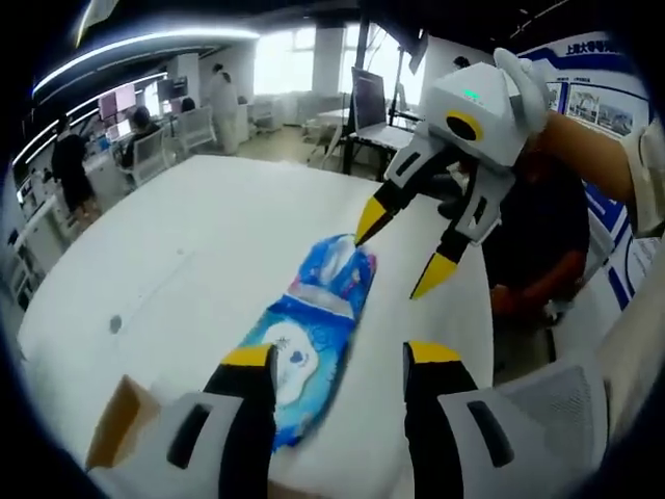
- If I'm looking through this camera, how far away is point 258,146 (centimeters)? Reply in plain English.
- Looks like 328 cm.
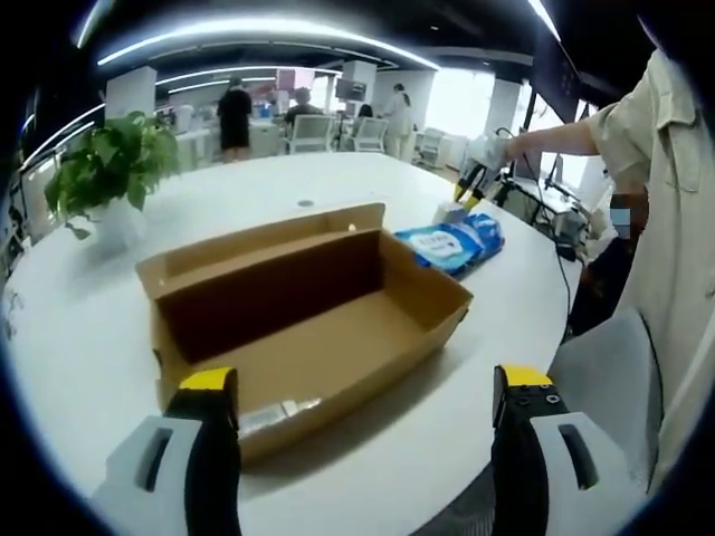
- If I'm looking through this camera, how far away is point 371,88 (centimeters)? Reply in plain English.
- Looks like 498 cm.
